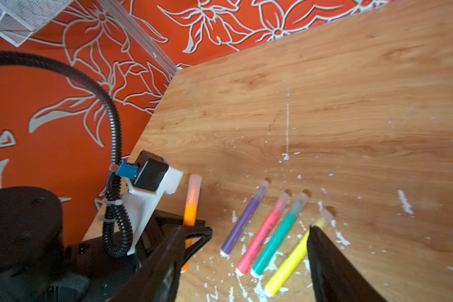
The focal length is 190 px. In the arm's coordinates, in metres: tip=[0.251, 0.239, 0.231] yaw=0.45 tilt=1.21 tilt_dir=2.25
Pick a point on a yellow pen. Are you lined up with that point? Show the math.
Yellow pen: pixel (286, 269)
Going straight down, the gripper lands at: (329, 268)
Gap right in the picture: about -0.052 m
Gap up in the picture: about 0.000 m
Picture right, in the arm's axes = (cos(yaw), sin(yaw)) = (cos(0.45), sin(0.45)) = (0.900, 0.435)
Picture up, in the arm's axes = (-sin(yaw), cos(yaw)) = (-0.435, 0.900)
Move = gap right * picture right + gap up * picture up = -0.052 * (0.900, 0.435) + 0.000 * (-0.435, 0.900) = (-0.047, -0.023) m
New position = tip + move = (0.251, 0.239) + (-0.047, -0.023) = (0.204, 0.216) m
Distance to move = sqrt((-0.047)^2 + (-0.023)^2) = 0.052 m
Lined up (within 0.02 m)? 0.052 >= 0.02, so no
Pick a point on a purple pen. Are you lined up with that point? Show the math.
Purple pen: pixel (249, 211)
Going straight down, the gripper lands at: (329, 268)
Gap right in the picture: about -0.108 m
Gap up in the picture: about 0.079 m
Picture right, in the arm's axes = (cos(yaw), sin(yaw)) = (cos(0.45), sin(0.45)) = (0.900, 0.435)
Picture up, in the arm's axes = (-sin(yaw), cos(yaw)) = (-0.435, 0.900)
Move = gap right * picture right + gap up * picture up = -0.108 * (0.900, 0.435) + 0.079 * (-0.435, 0.900) = (-0.132, 0.024) m
New position = tip + move = (0.251, 0.239) + (-0.132, 0.024) = (0.119, 0.263) m
Distance to move = sqrt((-0.132)^2 + 0.024^2) = 0.134 m
Lined up (within 0.02 m)? 0.134 >= 0.02, so no
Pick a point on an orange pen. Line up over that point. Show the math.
Orange pen: pixel (190, 212)
Going straight down, the gripper lands at: (329, 268)
Gap right in the picture: about -0.144 m
Gap up in the picture: about 0.058 m
Picture right, in the arm's axes = (cos(yaw), sin(yaw)) = (cos(0.45), sin(0.45)) = (0.900, 0.435)
Picture up, in the arm's axes = (-sin(yaw), cos(yaw)) = (-0.435, 0.900)
Move = gap right * picture right + gap up * picture up = -0.144 * (0.900, 0.435) + 0.058 * (-0.435, 0.900) = (-0.155, -0.010) m
New position = tip + move = (0.251, 0.239) + (-0.155, -0.010) = (0.096, 0.229) m
Distance to move = sqrt((-0.155)^2 + (-0.010)^2) = 0.155 m
Already lined up (within 0.02 m)? 0.155 >= 0.02, so no
